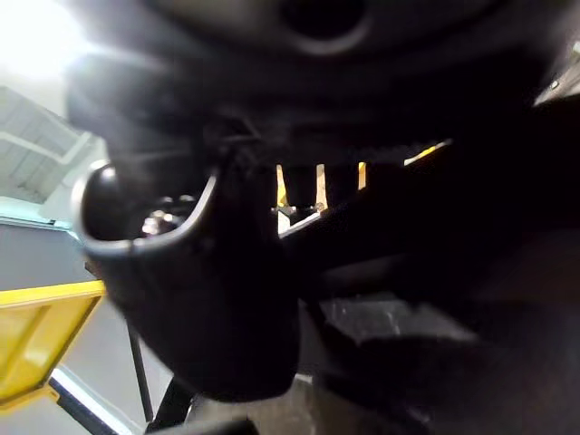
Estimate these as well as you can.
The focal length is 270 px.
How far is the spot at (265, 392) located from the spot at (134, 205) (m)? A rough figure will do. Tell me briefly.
Around 0.06 metres, point to point.
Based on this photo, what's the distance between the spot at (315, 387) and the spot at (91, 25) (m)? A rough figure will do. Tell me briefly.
About 0.10 metres apart.
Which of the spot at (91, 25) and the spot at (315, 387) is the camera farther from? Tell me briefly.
The spot at (315, 387) is further.
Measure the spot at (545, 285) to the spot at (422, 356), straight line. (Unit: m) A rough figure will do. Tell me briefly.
Straight line: 0.04 metres.
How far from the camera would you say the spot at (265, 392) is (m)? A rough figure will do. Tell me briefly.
Around 0.08 metres.
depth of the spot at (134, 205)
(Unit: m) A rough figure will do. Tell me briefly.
Estimated at 0.06 metres.
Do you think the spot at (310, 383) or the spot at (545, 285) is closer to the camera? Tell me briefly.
The spot at (545, 285), by the look of it.
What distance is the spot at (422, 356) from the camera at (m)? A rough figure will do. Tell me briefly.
Depth: 0.07 metres.
